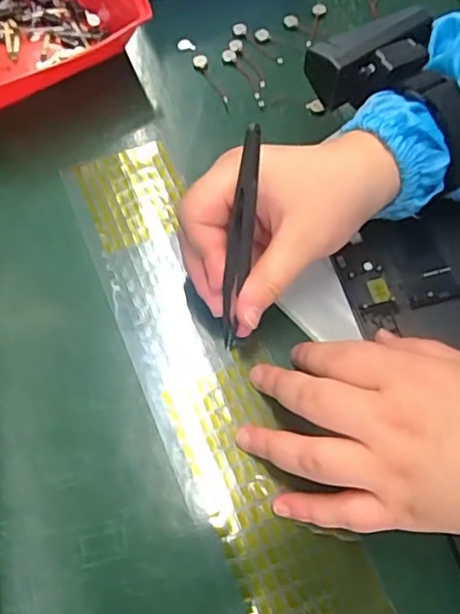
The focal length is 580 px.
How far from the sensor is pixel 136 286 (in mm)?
332

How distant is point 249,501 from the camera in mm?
278

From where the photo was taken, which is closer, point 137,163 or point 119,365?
point 119,365

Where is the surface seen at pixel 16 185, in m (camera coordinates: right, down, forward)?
(-0.131, -0.074, 0.362)

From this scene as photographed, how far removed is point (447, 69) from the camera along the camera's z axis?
1.051ft

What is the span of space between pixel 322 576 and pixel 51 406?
0.157 metres

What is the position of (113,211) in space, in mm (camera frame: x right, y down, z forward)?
(-71, -57, 355)

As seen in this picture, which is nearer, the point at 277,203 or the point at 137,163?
the point at 277,203

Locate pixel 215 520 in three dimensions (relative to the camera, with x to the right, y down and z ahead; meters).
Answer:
(-0.007, 0.102, 0.274)

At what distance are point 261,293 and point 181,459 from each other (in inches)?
3.59

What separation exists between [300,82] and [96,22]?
0.504 ft

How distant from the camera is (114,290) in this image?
0.332 m

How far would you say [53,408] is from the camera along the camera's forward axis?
0.972ft

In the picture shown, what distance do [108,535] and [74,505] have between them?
0.072 ft

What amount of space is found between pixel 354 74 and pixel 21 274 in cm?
21.7

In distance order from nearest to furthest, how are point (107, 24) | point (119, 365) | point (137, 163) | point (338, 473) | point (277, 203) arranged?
1. point (338, 473)
2. point (277, 203)
3. point (119, 365)
4. point (137, 163)
5. point (107, 24)

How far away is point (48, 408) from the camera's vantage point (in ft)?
0.970

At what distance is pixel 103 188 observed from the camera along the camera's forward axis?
0.362m

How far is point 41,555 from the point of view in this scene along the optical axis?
10.37 inches

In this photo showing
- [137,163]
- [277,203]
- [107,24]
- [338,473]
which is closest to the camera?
[338,473]

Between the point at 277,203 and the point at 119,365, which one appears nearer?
the point at 277,203

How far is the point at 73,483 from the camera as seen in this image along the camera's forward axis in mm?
280

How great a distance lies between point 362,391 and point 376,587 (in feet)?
0.304
